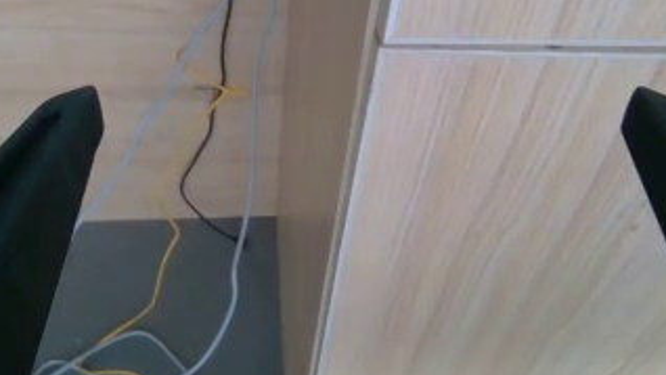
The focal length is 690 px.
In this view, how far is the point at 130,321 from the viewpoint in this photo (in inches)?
42.39

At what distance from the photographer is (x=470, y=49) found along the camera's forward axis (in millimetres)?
371

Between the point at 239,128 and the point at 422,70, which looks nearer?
the point at 422,70

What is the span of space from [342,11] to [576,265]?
0.955 feet

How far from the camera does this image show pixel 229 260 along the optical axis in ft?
3.746

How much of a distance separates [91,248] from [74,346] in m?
0.167

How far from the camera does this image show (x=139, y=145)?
1050 millimetres

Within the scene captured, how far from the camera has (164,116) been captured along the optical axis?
1.003 metres

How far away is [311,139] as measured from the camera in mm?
618

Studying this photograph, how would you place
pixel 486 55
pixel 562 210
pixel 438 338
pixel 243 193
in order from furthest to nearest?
pixel 243 193
pixel 438 338
pixel 562 210
pixel 486 55

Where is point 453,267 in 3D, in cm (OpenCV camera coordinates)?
(9.5, 6.5, 55.7)

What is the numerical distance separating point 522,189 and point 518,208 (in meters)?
0.021

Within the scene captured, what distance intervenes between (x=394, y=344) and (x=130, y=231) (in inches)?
26.11

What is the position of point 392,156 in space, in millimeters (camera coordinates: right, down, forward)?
(38, -19, 442)

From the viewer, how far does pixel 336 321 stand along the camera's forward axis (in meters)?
0.592

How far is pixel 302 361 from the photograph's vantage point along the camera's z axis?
73.9 cm

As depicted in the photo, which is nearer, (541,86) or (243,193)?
(541,86)

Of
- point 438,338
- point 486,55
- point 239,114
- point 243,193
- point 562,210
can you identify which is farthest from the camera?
point 243,193

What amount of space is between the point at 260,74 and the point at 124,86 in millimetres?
193

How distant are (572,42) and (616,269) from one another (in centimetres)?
27.0

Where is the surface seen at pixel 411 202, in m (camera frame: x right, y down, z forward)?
(0.054, 0.011, 0.485)

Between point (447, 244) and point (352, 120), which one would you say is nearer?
point (352, 120)

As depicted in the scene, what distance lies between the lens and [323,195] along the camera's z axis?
0.554 m
